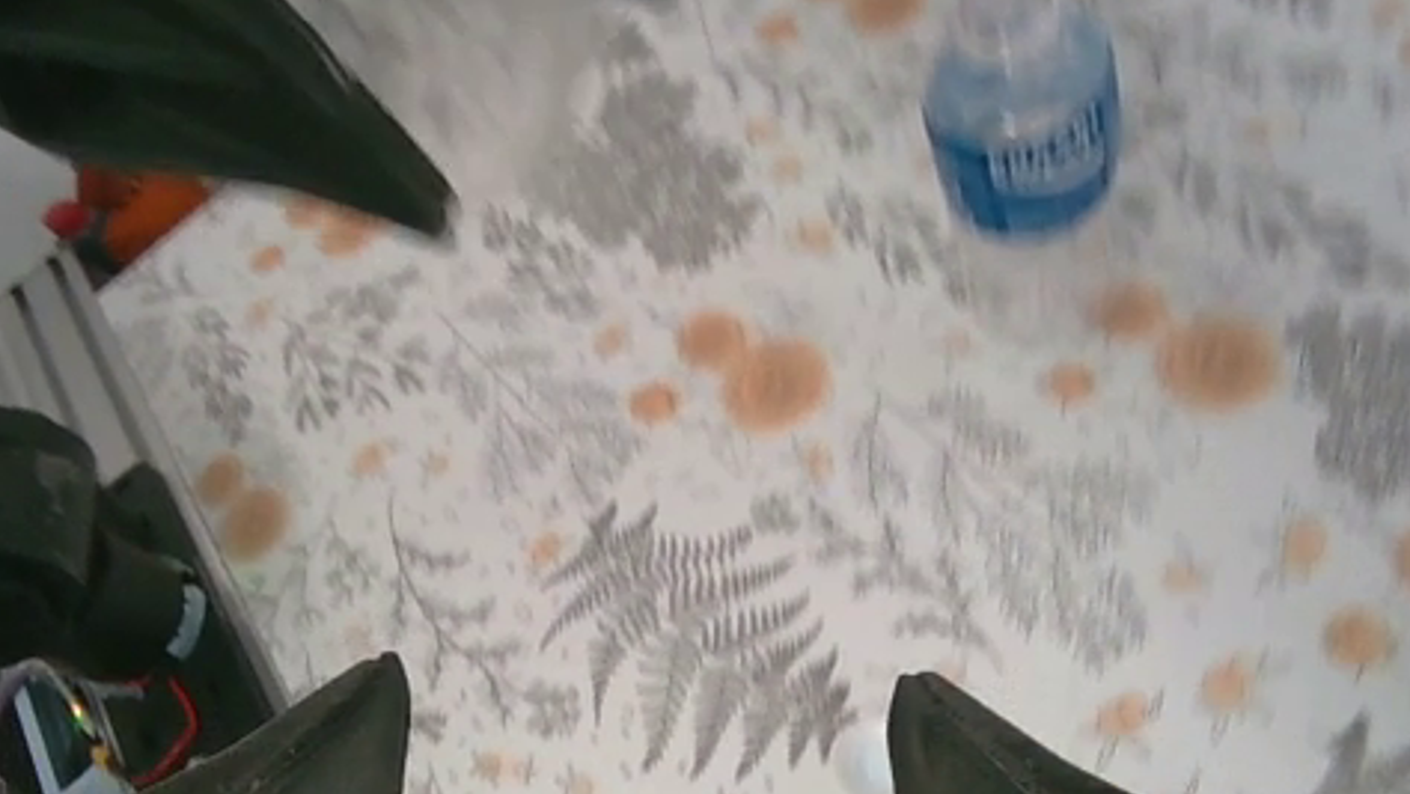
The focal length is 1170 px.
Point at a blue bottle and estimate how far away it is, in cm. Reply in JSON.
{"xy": [1021, 96], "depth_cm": 36.5}
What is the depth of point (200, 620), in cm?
54.8
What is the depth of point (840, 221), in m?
0.530
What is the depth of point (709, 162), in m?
0.574
